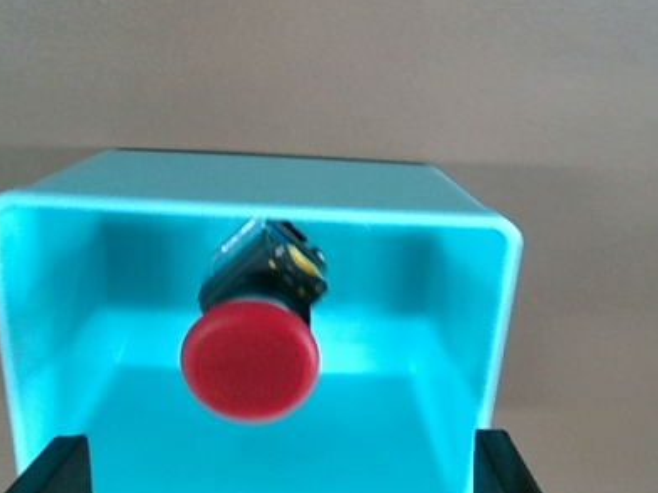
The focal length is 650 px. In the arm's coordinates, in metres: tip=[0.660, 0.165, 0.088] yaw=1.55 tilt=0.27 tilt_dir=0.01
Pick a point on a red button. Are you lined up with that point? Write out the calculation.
Red button: pixel (249, 354)
Where the gripper would land: (289, 405)
Error right in the picture: about -0.009 m
Error up in the picture: about 0.017 m
Picture right, in the arm's axes = (cos(yaw), sin(yaw)) = (cos(1.55), sin(1.55)) = (0.021, 1.000)
Picture up, in the arm's axes = (-sin(yaw), cos(yaw)) = (-1.000, 0.021)
Move = error right * picture right + error up * picture up = -0.009 * (0.021, 1.000) + 0.017 * (-1.000, 0.021) = (-0.017, -0.009) m
New position = tip + move = (0.660, 0.165) + (-0.017, -0.009) = (0.643, 0.156) m
Length of the move = sqrt((-0.017)^2 + (-0.009)^2) = 0.019 m
Lined up (within 0.02 m)? 0.019 < 0.02, so yes
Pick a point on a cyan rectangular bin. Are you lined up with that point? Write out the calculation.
Cyan rectangular bin: pixel (99, 250)
Where the gripper would land: (289, 405)
Error right in the picture: about -0.074 m
Error up in the picture: about 0.013 m
Picture right, in the arm's axes = (cos(yaw), sin(yaw)) = (cos(1.55), sin(1.55)) = (0.021, 1.000)
Picture up, in the arm's axes = (-sin(yaw), cos(yaw)) = (-1.000, 0.021)
Move = error right * picture right + error up * picture up = -0.074 * (0.021, 1.000) + 0.013 * (-1.000, 0.021) = (-0.015, -0.074) m
New position = tip + move = (0.660, 0.165) + (-0.015, -0.074) = (0.645, 0.091) m
Length of the move = sqrt((-0.015)^2 + (-0.074)^2) = 0.076 m
Lined up (within 0.02 m)? 0.076 >= 0.02, so no
